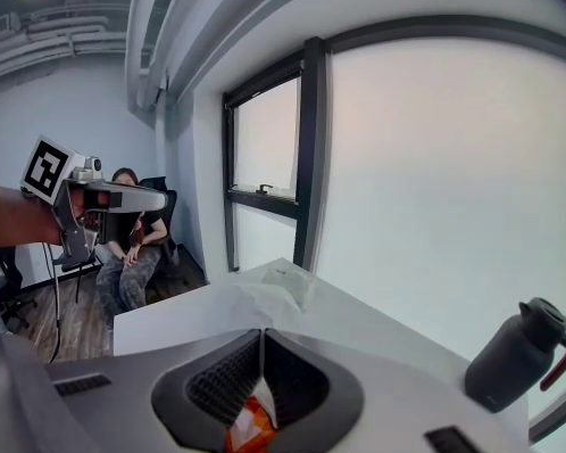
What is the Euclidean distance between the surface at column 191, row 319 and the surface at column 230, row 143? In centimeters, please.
138.9
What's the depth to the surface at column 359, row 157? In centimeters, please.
71.5
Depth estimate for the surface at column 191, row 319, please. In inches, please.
13.4
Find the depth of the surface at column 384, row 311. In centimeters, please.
70.8
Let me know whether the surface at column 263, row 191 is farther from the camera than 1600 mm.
Nope.
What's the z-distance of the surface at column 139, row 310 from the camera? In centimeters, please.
33.0
